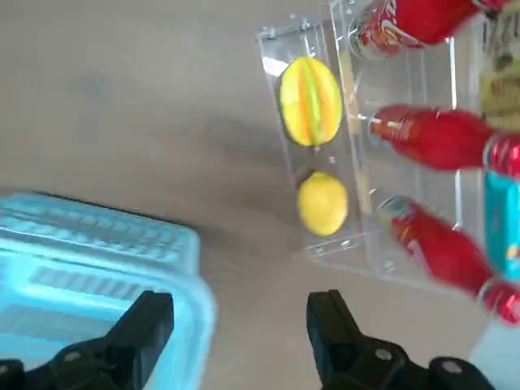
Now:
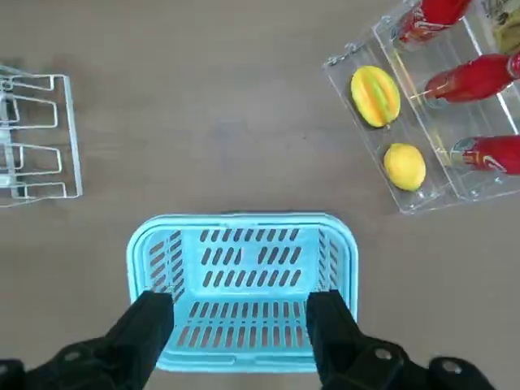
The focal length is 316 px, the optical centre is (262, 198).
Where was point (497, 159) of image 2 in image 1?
[425, 252]
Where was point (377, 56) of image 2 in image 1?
[328, 48]
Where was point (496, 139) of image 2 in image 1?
[432, 222]
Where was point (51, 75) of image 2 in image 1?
out of view
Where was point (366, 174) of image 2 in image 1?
[274, 197]
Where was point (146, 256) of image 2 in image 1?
out of view
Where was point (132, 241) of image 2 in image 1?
out of view
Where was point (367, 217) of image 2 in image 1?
[263, 248]
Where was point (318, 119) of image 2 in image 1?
[231, 109]
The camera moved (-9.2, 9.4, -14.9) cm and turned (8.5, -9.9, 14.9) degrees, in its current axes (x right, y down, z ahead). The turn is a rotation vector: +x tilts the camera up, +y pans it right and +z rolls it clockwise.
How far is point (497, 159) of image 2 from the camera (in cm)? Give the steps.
Match in image 1: (425, 252)
Lens distortion: small
Without the rotation = (425, 252) rotated by (-8.5, 9.9, -14.9) degrees = (524, 252)
Shift in y = 252 − 159 = 93 px
Pixels from centre = 252 − 198 = 54 px
Depth = (focal length × move down − pixels from centre × move ahead) / shift = (316 × 9.4 − 54 × (-14.9)) / 93 = (2970.4 − (-804.6)) / 93 = 3775 / 93 = 40.6 cm
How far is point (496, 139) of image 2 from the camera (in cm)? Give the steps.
Match in image 1: (432, 222)
Lens distortion: small
Without the rotation = (432, 222) rotated by (-8.5, 9.9, -14.9) degrees = (520, 217)
Shift in y = 217 − 139 = 78 px
Pixels from centre = 217 − 198 = 19 px
Depth = (focal length × move down − pixels from centre × move ahead) / shift = (316 × 9.4 − 19 × (-14.9)) / 78 = (2970.4 − (-283.1)) / 78 = 3253.5 / 78 = 41.7 cm
